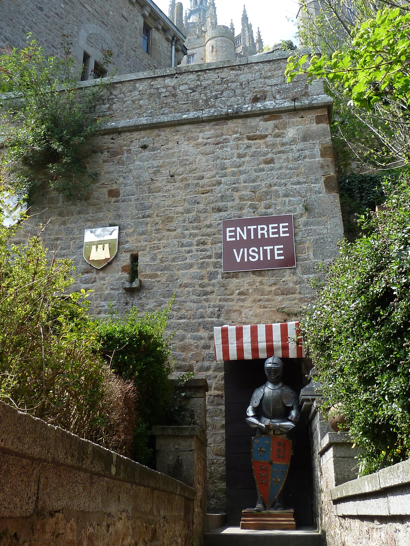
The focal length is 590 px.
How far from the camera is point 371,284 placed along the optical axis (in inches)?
146

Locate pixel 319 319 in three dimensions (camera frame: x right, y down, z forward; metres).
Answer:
(1.01, 0.41, 5.23)

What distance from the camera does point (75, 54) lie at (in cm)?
1438

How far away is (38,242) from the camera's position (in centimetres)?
456

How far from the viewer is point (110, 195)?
8996 millimetres

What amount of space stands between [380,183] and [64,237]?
5309 mm

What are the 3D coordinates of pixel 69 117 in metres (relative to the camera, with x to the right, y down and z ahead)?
(-2.16, -2.50, 9.17)

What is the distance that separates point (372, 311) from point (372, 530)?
1.25 meters

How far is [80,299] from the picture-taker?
848 cm

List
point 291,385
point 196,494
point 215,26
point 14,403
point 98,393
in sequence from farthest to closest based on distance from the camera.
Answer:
point 215,26 → point 291,385 → point 196,494 → point 98,393 → point 14,403

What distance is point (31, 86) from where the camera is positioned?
9.31 m

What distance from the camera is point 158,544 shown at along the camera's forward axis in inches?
144

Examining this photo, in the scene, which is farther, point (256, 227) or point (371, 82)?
point (256, 227)

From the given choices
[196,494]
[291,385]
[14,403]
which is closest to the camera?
[14,403]

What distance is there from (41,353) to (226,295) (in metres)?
4.65

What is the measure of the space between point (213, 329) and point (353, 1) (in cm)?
532

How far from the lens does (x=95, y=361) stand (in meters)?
3.93

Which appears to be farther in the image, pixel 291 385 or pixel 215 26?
pixel 215 26

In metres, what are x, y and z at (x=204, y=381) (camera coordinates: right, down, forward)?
(-0.01, 1.11, 6.09)

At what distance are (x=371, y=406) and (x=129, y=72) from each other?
14448 millimetres

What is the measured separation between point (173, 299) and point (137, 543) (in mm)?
5016

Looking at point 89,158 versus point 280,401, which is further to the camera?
point 89,158

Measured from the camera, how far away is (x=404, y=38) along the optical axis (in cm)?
504
